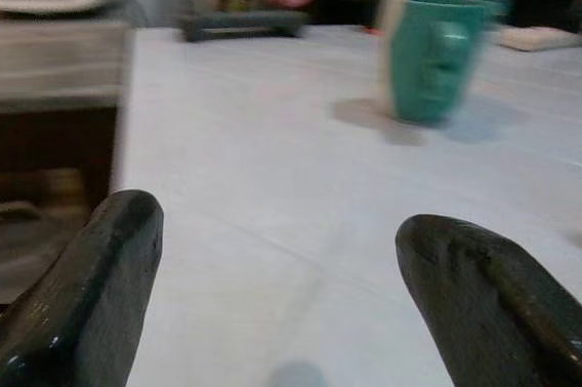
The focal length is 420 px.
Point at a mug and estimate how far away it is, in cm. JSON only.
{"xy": [433, 52], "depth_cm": 30.2}
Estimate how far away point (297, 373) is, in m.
0.150
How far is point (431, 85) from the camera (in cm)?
31.6
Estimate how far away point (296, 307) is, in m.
0.177
